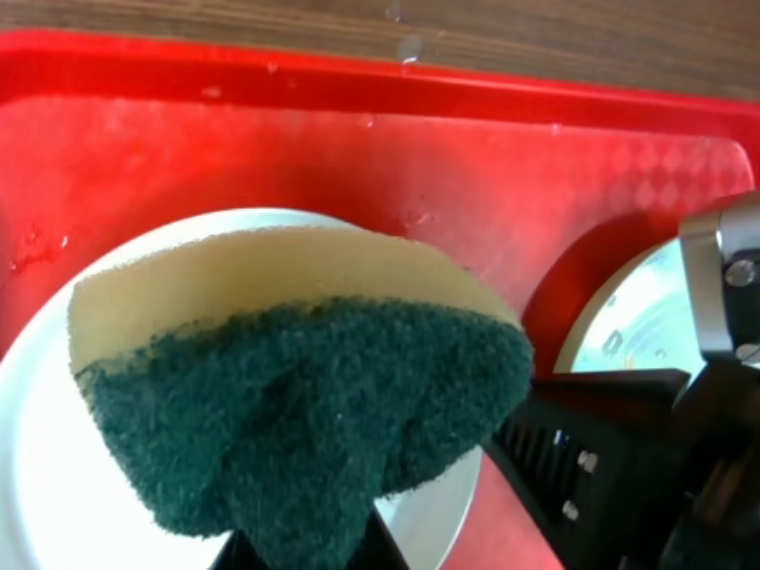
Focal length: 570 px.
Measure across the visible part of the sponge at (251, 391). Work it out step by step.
Real size ≈ 4.9 cm
Endpoints: (143, 500), (403, 240)
Apparent size = sqrt((403 - 143)^2 + (500 - 240)^2) = 368 px
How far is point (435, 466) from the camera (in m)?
0.080
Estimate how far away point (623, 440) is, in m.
0.170
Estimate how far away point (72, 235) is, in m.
0.182
